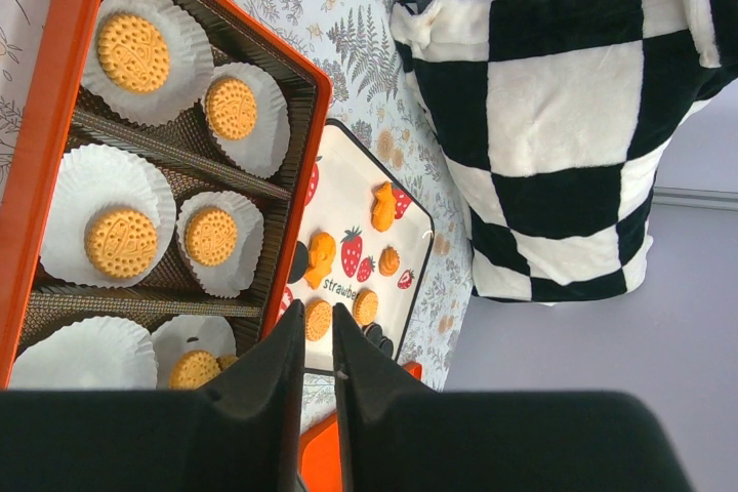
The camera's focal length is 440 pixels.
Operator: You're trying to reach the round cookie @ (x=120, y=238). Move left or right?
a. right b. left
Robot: b. left
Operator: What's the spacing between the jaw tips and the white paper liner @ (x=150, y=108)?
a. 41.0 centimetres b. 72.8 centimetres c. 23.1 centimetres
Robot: c. 23.1 centimetres
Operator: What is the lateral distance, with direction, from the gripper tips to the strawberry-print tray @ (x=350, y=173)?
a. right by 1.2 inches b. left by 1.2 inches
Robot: a. right by 1.2 inches
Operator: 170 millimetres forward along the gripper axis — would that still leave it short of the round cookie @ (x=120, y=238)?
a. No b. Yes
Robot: a. No
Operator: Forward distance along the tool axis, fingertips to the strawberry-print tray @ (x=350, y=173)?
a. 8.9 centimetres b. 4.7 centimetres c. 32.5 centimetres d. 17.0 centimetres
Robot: c. 32.5 centimetres
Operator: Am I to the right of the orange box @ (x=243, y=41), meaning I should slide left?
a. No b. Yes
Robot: b. Yes
